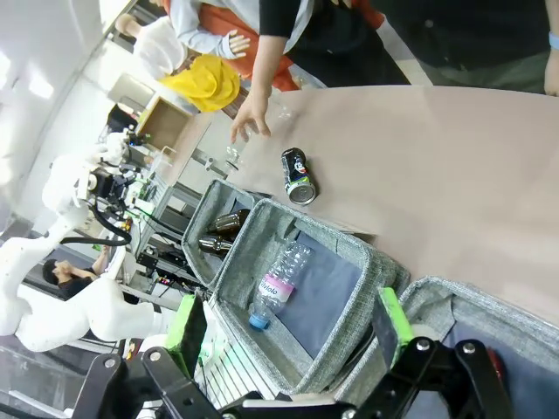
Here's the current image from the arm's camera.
**Compared with the black can at (299, 176), is the spot at (507, 117) closer to the camera? (yes/no)**
Yes

**Are the camera and the spot at (182, 186) separated by more than 1 meter? (yes/no)**
Yes

**I need to know: is the spot at (307, 68) nearer the camera than the spot at (185, 59) is? (yes/no)**
Yes

